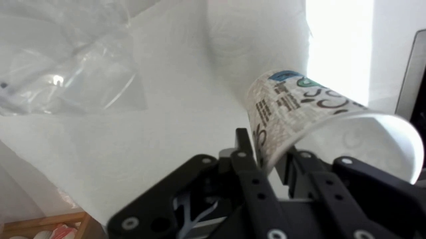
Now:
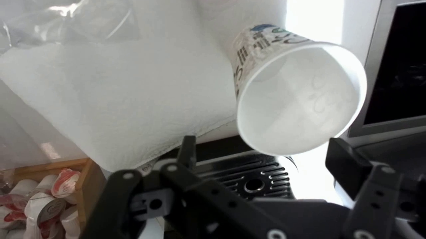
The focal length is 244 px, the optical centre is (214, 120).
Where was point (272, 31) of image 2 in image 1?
[297, 83]
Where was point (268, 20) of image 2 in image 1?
[288, 65]
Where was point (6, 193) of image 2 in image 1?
out of view
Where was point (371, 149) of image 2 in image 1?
hidden
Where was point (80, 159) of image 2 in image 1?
[77, 214]
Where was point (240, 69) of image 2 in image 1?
[262, 131]
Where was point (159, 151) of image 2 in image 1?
hidden
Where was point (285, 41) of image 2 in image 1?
[319, 104]
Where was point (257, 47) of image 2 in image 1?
[283, 107]
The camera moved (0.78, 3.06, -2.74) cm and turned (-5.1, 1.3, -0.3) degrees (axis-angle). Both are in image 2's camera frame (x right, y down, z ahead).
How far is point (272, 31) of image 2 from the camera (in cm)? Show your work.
In image 1: (297, 83)
Lens distortion: small
Without the rotation = (297, 83) rotated by (5.1, -1.3, 0.3) degrees = (293, 61)
Disparity in y = 61 - 31 = 30 px
Pixels from centre = 61 - 120 = -59 px
Depth = (focal length × move down - pixels from centre × move ahead) / disparity = (244 × 3.06 - (-59) × (-2.74)) / 30 = (746.64 - 161.66) / 30 = 584.98 / 30 = 19.5 cm
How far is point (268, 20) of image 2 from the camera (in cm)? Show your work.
In image 1: (288, 65)
Lens distortion: small
Without the rotation = (288, 65) rotated by (5.1, -1.3, 0.3) degrees = (284, 42)
Disparity in y = 42 - 20 = 22 px
Pixels from centre = 42 - 120 = -78 px
Depth = (focal length × move down - pixels from centre × move ahead) / disparity = (244 × 3.06 - (-78) × (-2.74)) / 22 = (746.64 - 213.72) / 22 = 532.92 / 22 = 24.2 cm
